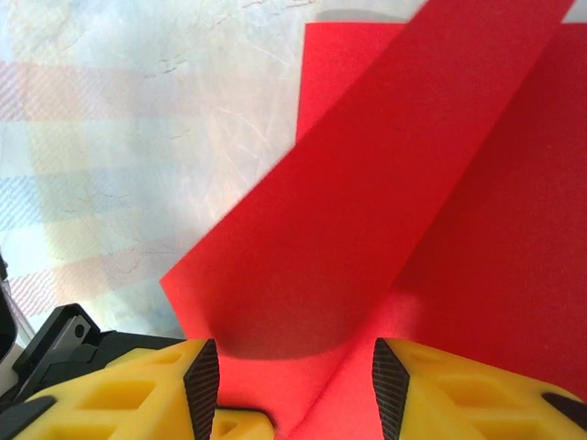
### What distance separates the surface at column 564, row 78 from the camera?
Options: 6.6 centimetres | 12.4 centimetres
6.6 centimetres

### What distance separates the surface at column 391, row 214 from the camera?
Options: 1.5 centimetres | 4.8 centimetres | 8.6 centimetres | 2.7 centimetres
8.6 centimetres

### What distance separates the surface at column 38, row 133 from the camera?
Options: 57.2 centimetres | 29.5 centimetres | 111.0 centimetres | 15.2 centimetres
29.5 centimetres

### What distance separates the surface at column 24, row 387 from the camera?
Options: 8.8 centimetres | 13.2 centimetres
13.2 centimetres

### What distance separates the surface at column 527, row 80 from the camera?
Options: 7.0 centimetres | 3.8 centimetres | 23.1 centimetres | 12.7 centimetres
7.0 centimetres

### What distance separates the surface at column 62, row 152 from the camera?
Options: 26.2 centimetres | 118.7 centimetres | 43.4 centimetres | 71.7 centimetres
26.2 centimetres

